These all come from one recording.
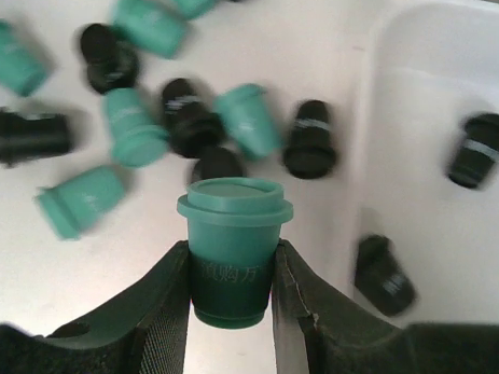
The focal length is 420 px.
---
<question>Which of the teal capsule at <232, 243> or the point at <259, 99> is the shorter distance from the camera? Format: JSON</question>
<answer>{"estimate": "teal capsule at <232, 243>"}</answer>
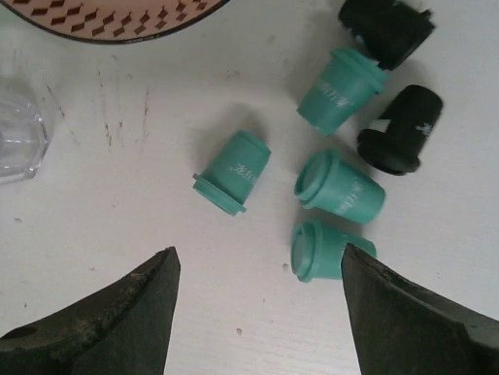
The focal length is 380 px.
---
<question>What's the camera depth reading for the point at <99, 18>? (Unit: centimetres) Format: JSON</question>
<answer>{"estimate_cm": 20.4}</answer>
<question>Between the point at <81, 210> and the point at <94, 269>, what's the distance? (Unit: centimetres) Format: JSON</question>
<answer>{"estimate_cm": 3.9}</answer>
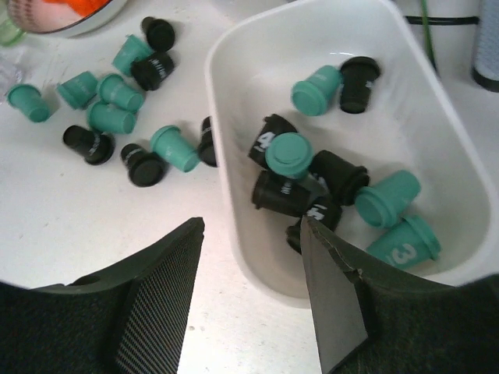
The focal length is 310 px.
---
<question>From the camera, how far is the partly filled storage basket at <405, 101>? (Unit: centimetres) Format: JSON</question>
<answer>{"estimate_cm": 25.1}</answer>
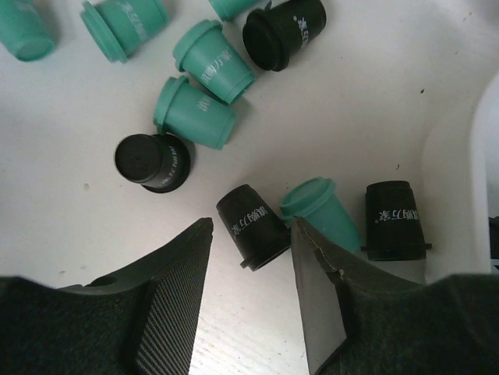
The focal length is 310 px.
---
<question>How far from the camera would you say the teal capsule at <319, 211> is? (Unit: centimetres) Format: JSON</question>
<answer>{"estimate_cm": 15.9}</answer>
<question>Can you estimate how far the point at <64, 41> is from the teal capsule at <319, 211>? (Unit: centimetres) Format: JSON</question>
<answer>{"estimate_cm": 19.5}</answer>
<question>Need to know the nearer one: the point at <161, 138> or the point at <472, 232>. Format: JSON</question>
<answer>{"estimate": "point at <472, 232>"}</answer>
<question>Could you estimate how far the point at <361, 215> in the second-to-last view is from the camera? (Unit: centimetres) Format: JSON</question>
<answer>{"estimate_cm": 24.2}</answer>
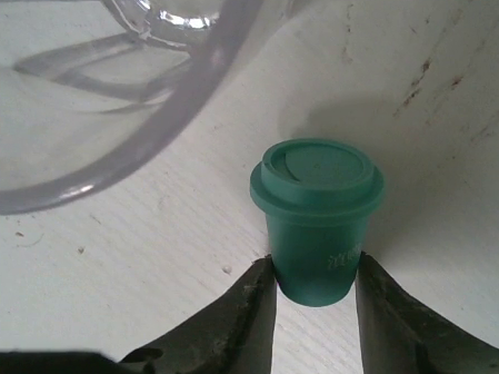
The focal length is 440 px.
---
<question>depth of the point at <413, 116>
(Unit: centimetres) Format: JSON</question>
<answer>{"estimate_cm": 11.7}</answer>
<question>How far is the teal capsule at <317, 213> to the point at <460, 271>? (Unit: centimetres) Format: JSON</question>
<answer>{"estimate_cm": 6.0}</answer>
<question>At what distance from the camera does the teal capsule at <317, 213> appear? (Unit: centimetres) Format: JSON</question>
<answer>{"estimate_cm": 10.4}</answer>
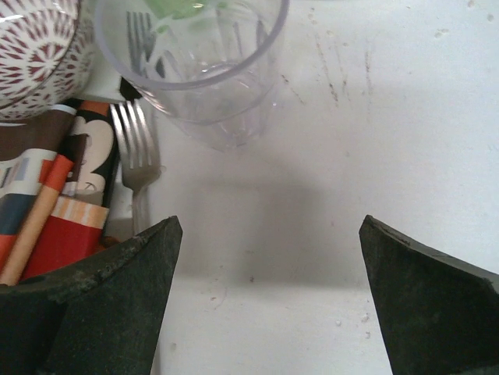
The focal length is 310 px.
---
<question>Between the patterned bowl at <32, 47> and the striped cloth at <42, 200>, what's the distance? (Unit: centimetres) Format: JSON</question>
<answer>{"estimate_cm": 12.5}</answer>
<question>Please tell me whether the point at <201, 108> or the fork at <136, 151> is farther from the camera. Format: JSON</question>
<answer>{"estimate": "fork at <136, 151>"}</answer>
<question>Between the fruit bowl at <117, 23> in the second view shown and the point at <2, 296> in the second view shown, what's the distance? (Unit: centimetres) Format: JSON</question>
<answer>{"estimate_cm": 19.7}</answer>
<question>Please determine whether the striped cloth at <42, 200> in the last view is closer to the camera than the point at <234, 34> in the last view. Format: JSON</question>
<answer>{"estimate": true}</answer>
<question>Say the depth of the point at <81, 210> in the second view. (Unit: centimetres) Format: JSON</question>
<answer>{"estimate_cm": 24.0}</answer>
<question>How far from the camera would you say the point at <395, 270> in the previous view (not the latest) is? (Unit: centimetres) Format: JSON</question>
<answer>{"estimate_cm": 13.6}</answer>
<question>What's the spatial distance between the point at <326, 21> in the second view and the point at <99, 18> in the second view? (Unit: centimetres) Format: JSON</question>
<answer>{"estimate_cm": 12.5}</answer>
